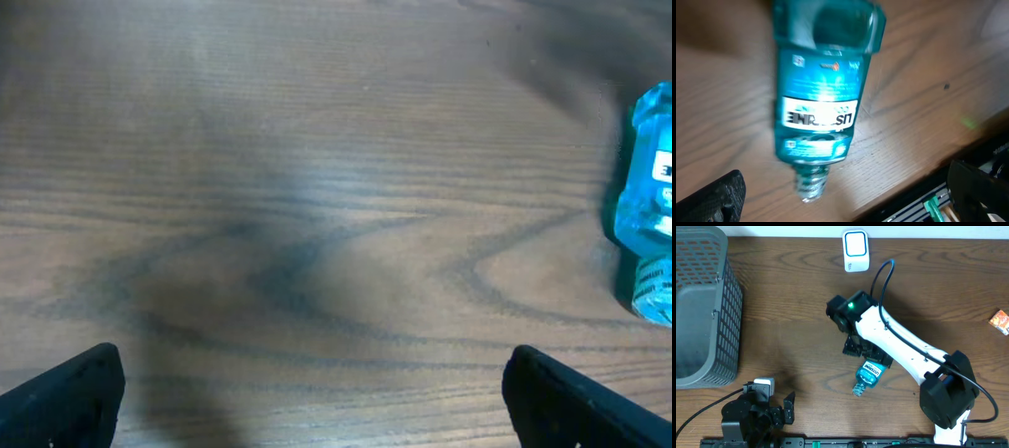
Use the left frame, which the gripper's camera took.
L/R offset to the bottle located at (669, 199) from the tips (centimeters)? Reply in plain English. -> Measured left/right from the fingertips, the bottle located at (669, 199) sits 21.4 centimeters right.
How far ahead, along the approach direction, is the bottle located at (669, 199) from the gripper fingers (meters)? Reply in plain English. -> The remaining forward travel before the fingers are even with the bottle located at (669, 199) is 0.151 meters.
